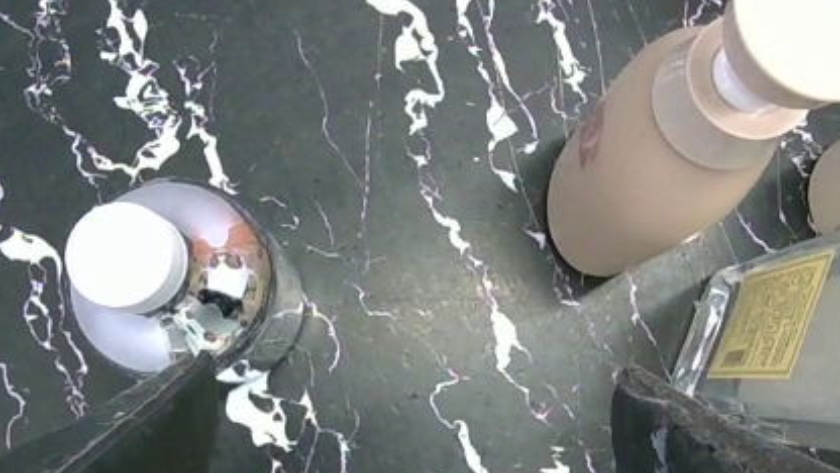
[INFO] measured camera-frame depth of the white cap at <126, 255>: 0.223 meters
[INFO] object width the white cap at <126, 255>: 0.034 meters
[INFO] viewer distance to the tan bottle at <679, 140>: 0.258 meters
